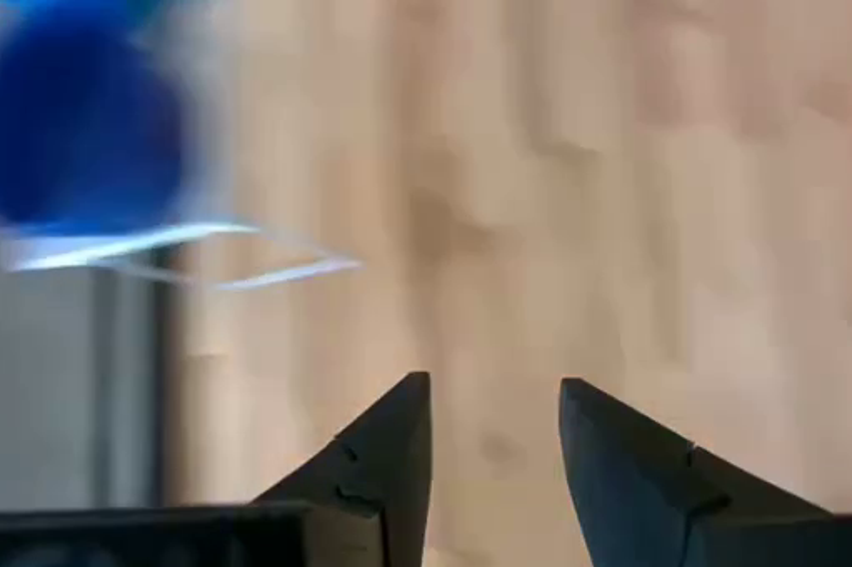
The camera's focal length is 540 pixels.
Operator: how far forward along the gripper's pointing direction is the purple bowl at (x=72, y=134) relative to the finger tips
[cm] A rough figure will do. Leave out the unit.
Robot: 22
Operator: Lateral offset, tool tip to the purple bowl at (x=72, y=134), in cm? A rough figure will do.
Robot: left 23
Operator: up or down, end-effector frame, gripper line to the purple bowl at (x=72, y=134), how far
[cm] A rough figure will do.
Robot: up 4
